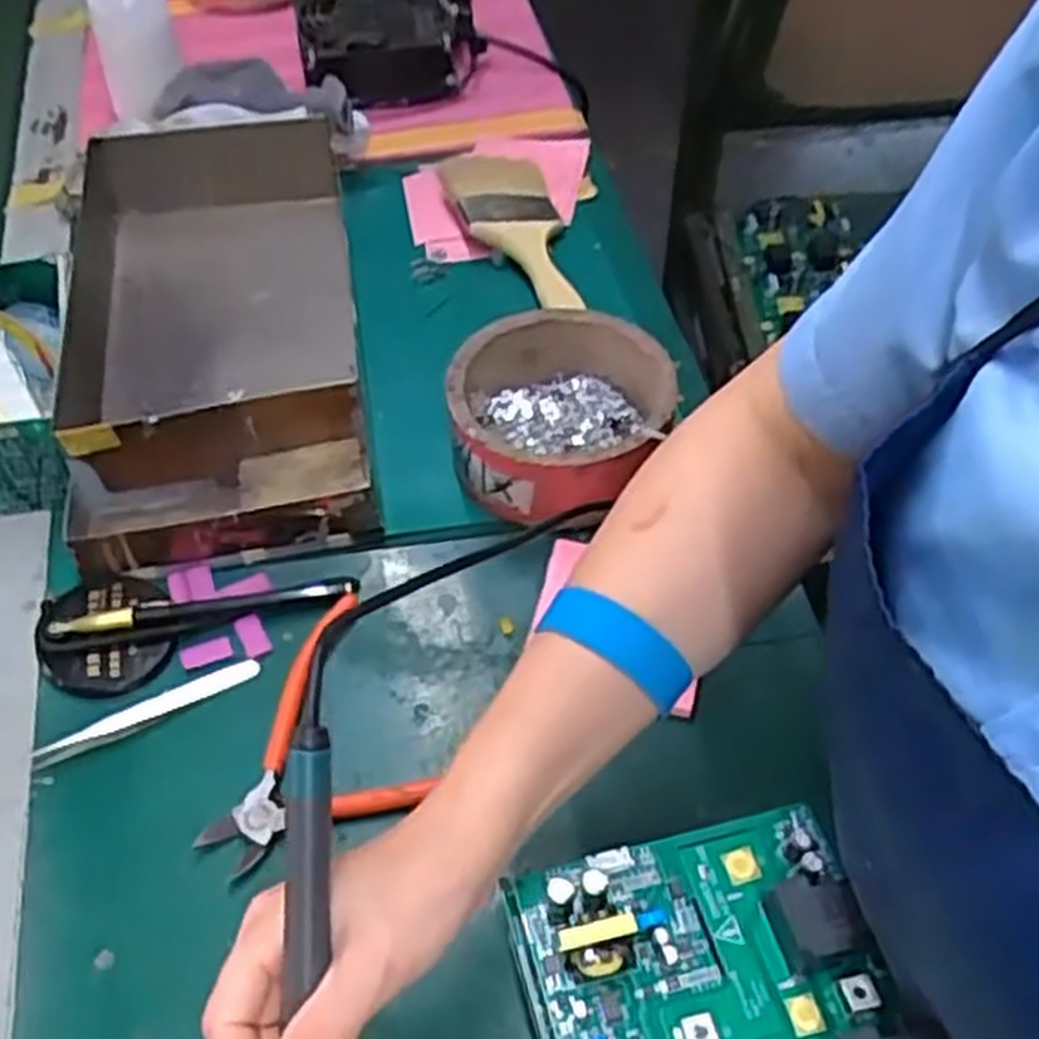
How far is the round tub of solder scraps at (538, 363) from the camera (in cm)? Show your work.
Opposite edges: (445, 399), (681, 399)
Actual span across the view ≈ 13.3 cm
Span in the image = 681 − 445 = 236 px
Focal length ≈ 1020 px
Depth = focal length × actual span / span in the image = 1020 × 13.3 / 236 = 57.5 cm
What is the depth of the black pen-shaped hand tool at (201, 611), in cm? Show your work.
Opposite edges: (39, 617), (355, 585)
Actual span across the view ≈ 16.4 cm
Span in the image = √((355 − 39)² + (617 − 585)²) = 318 px
Depth = focal length × actual span / span in the image = 1020 × 16.4 / 318 = 52.6 cm
